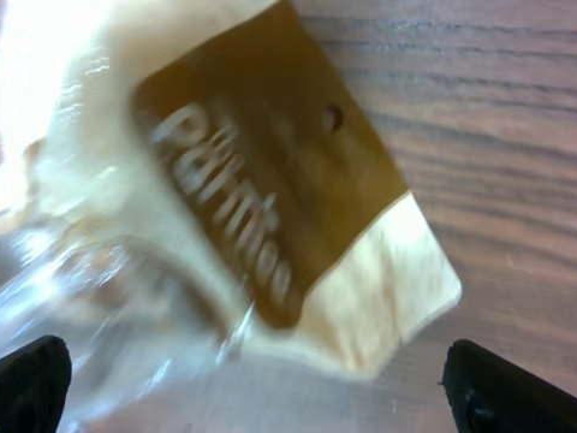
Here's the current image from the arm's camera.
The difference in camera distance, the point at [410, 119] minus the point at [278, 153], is 2.1 cm.
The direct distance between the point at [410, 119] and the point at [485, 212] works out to 3.9 cm.
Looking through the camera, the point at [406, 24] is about 11.3 cm away.
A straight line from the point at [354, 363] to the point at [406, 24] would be 10.2 cm long.
